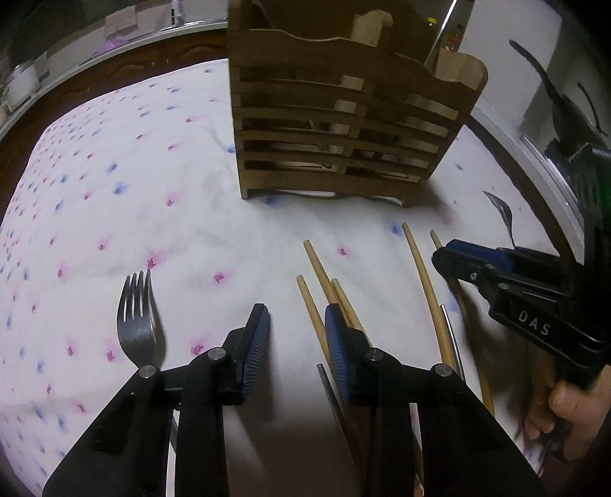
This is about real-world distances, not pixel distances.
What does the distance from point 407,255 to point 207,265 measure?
13.4cm

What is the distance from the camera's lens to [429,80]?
0.086 meters

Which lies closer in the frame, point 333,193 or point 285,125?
point 285,125

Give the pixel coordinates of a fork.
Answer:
(139,325)

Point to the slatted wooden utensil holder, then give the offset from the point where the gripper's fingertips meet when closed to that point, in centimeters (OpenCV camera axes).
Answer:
(344, 126), offset (2.9, -10.6, -1.2)

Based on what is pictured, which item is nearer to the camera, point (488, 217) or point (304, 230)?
point (304, 230)

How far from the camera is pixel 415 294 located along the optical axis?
140 mm

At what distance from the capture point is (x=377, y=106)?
0.106 m

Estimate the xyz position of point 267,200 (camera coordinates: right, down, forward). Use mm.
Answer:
(-19, -36, 164)

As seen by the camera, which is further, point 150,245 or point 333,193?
point 333,193

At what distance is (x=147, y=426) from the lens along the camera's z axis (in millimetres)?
41

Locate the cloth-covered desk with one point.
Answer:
(115, 214)

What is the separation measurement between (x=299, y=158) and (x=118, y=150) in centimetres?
20.2

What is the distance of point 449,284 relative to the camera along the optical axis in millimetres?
147

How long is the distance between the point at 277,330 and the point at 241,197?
95 mm

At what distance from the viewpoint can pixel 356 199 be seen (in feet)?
0.574

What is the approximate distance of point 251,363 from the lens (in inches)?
3.12

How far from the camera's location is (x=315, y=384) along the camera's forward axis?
10.8 cm

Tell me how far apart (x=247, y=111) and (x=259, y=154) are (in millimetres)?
31

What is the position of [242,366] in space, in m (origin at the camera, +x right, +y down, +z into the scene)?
(-0.017, 0.039, 0.071)
